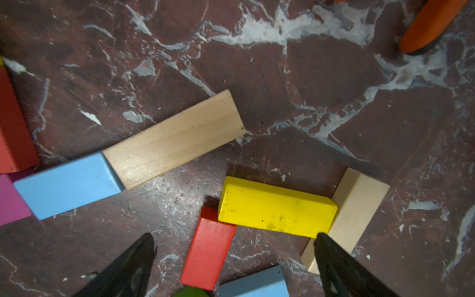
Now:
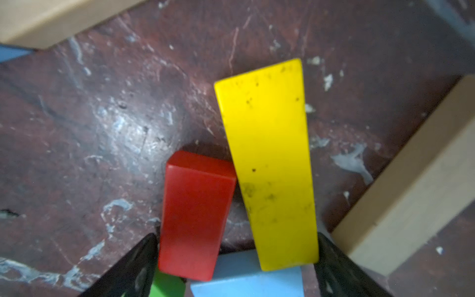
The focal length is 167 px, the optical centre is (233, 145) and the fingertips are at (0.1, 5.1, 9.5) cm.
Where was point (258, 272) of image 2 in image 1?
[263, 286]
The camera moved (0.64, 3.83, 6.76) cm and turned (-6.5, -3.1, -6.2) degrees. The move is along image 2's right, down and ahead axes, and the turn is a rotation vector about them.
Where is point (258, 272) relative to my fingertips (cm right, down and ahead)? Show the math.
Match in image 1: (263, 286)
Lens distortion: small, but non-square pixels can throw off triangulation
Estimated depth ≈ 8.7 cm
Right of the camera ≈ 1.3 cm
Down from the camera ≈ 6.2 cm
Offset = (right, down, depth) - fingertips = (1.3, 6.2, 8.7) - (0.1, 5.1, 9.5) = (1.2, 1.1, -0.8) cm
Between the fingers? yes
